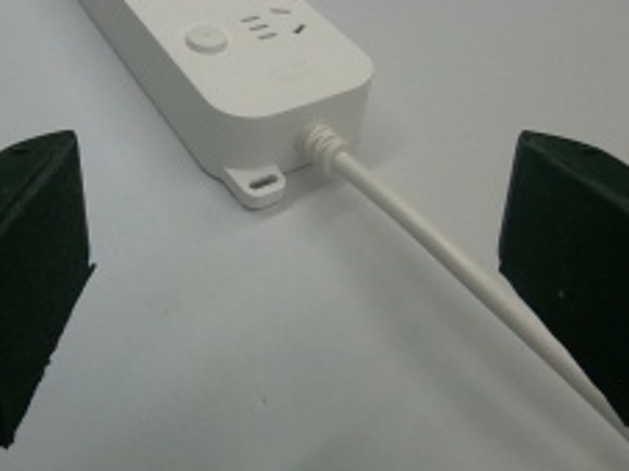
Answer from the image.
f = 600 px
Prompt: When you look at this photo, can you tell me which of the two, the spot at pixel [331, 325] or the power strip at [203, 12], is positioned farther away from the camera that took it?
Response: The power strip at [203, 12].

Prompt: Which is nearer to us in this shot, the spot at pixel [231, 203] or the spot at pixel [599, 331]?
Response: The spot at pixel [599, 331].

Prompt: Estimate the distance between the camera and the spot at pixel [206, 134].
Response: Around 7.9 inches.

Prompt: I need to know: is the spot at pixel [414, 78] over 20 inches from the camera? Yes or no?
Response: No.

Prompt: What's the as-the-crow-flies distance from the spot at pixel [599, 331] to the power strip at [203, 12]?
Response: Around 7.3 inches.

